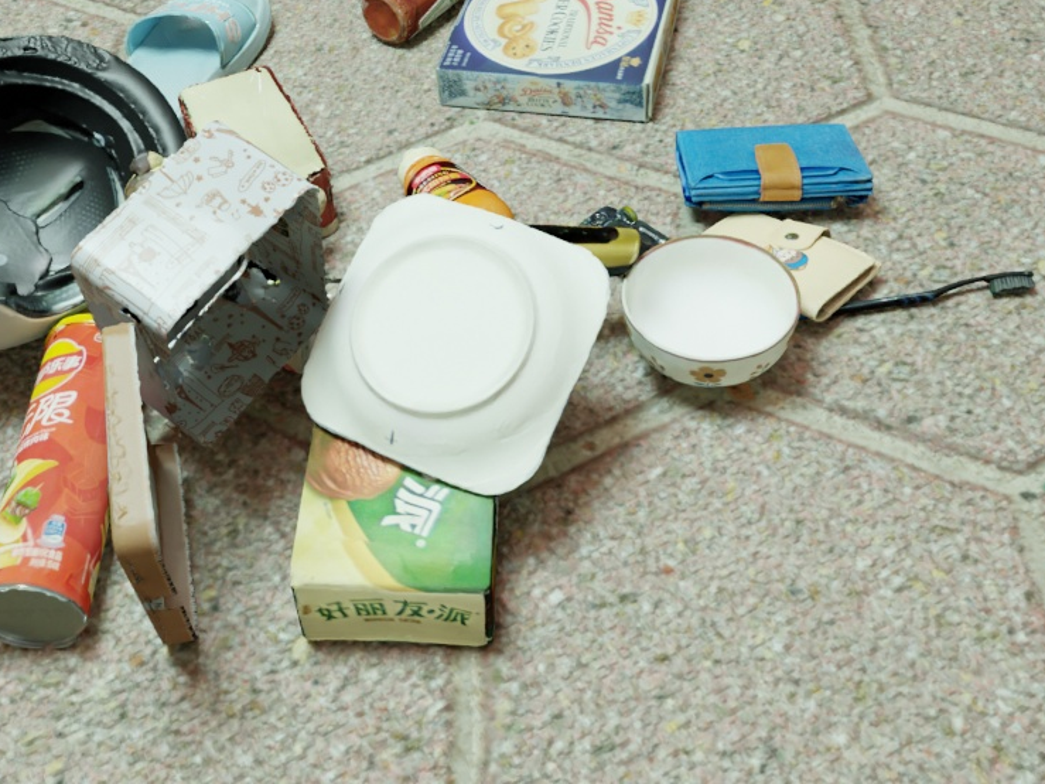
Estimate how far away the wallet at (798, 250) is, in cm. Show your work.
Opposite edges: (730, 215), (841, 307)
Real size across the view ~ 10.2 cm
Apparent size = sqrt((841 - 730)**2 + (307 - 215)**2) = 144 px
Focal length ~ 1300 px
Depth = focal length * real size / apparent size = 1300 * 10.2 / 144 = 92.1 cm
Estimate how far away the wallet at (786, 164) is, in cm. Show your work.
Opposite edges: (679, 176), (870, 170)
Real size across the view ~ 14.4 cm
Apparent size = sqrt((870 - 679)**2 + (176 - 170)**2) = 191 px
Depth = focal length * real size / apparent size = 1300 * 14.4 / 191 = 98.0 cm
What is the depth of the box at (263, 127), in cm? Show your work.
Opposite edges: (178, 97), (337, 215)
Real size across the view ~ 15.8 cm
Apparent size = sqrt((337 - 178)**2 + (215 - 97)**2) = 198 px
Depth = focal length * real size / apparent size = 1300 * 15.8 / 198 = 103.7 cm
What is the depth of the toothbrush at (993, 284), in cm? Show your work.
Opposite edges: (835, 310), (1034, 286)
Real size across the view ~ 13.7 cm
Apparent size = sqrt((1034 - 835)**2 + (310 - 286)**2) = 200 px
Depth = focal length * real size / apparent size = 1300 * 13.7 / 200 = 89.0 cm
